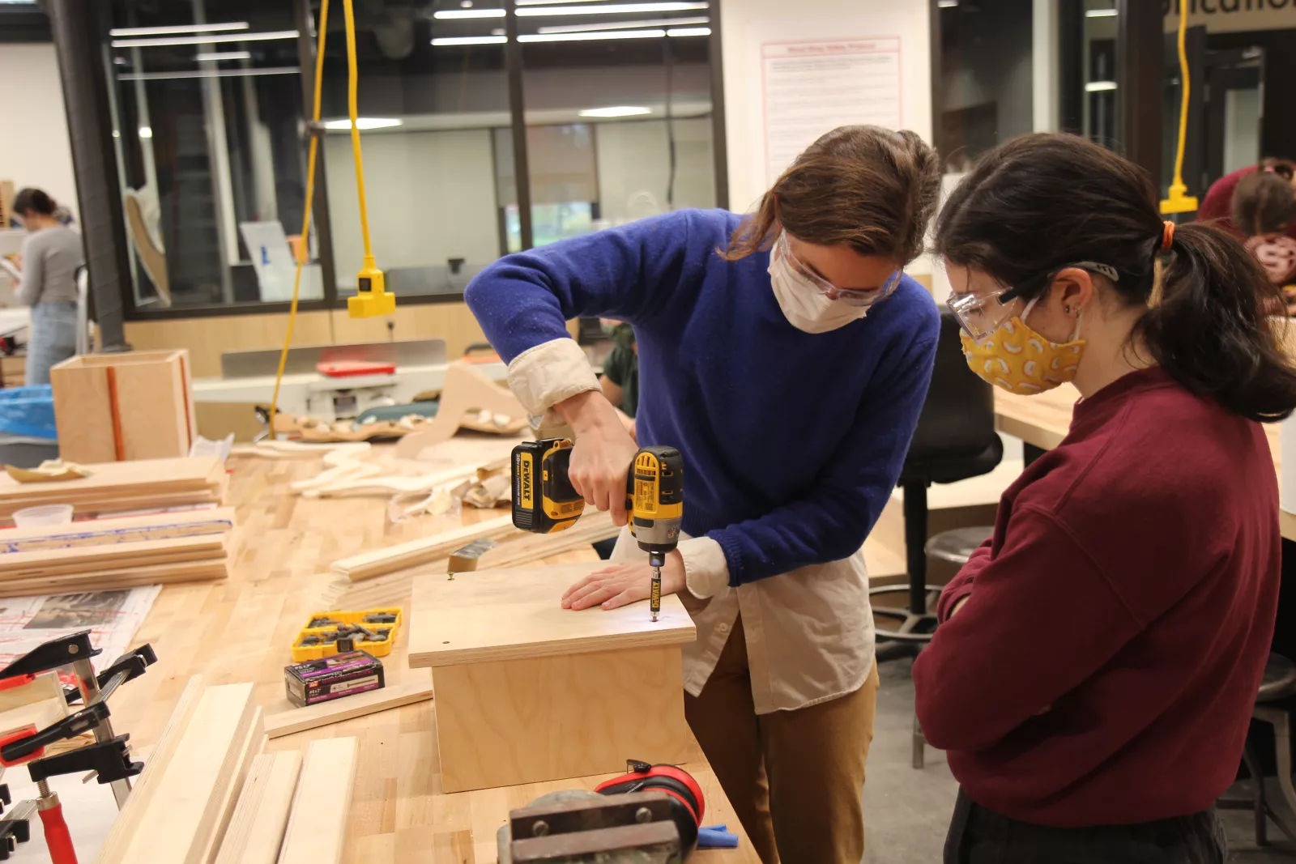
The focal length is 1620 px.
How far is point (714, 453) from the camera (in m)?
2.042
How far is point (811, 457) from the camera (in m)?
2.020
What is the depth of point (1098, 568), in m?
1.490
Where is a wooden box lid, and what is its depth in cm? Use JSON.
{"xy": [526, 618], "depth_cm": 181.3}
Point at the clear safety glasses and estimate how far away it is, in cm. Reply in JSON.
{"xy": [1002, 297], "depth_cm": 162.4}
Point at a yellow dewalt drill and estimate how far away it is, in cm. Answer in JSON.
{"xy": [568, 505], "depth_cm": 188.8}
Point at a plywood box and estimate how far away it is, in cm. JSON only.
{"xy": [547, 678], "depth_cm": 176.3}
